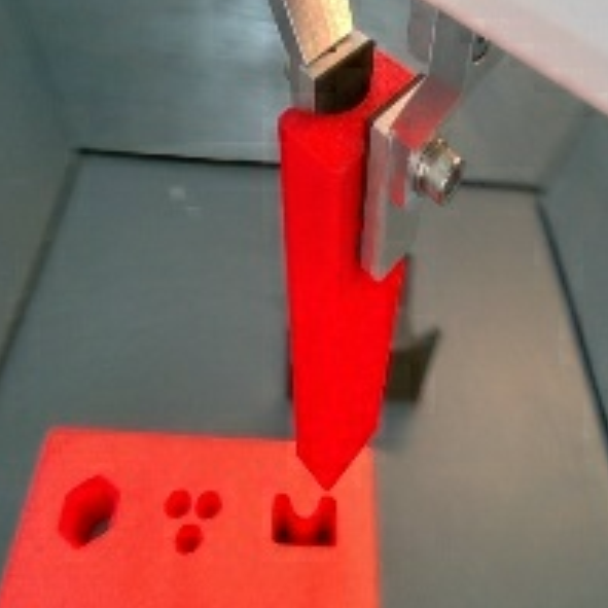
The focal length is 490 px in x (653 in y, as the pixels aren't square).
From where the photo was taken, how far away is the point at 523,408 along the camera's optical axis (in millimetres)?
423

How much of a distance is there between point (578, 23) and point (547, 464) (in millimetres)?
395

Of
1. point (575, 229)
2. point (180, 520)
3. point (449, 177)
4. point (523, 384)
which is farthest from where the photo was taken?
point (575, 229)

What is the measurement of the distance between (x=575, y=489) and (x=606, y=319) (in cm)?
13.6

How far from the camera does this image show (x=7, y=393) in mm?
411

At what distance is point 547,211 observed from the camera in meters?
0.548

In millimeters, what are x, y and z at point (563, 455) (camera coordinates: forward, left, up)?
(402, -223, -98)

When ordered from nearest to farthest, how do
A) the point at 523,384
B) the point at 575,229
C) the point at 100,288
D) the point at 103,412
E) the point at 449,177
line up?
the point at 449,177 < the point at 103,412 < the point at 523,384 < the point at 100,288 < the point at 575,229

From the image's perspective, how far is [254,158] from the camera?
0.565 meters

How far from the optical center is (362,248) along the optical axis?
139 mm

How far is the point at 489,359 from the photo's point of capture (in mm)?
448

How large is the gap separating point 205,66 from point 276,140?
0.097 metres

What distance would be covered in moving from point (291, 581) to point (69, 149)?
17.71 inches

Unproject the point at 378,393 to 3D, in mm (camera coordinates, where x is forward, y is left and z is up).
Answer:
(207, -32, -29)

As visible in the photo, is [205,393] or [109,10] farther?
[109,10]

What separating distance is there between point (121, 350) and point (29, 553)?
160 millimetres

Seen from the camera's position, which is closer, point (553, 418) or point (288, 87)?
point (553, 418)

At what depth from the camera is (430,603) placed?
1.122ft

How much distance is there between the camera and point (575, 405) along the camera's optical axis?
426 millimetres

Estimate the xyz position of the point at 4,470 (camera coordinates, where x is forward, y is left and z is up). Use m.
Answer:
(0.379, 0.230, -0.097)

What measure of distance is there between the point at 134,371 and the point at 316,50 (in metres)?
0.351

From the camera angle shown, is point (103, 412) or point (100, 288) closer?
point (103, 412)

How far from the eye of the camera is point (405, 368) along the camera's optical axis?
0.394m
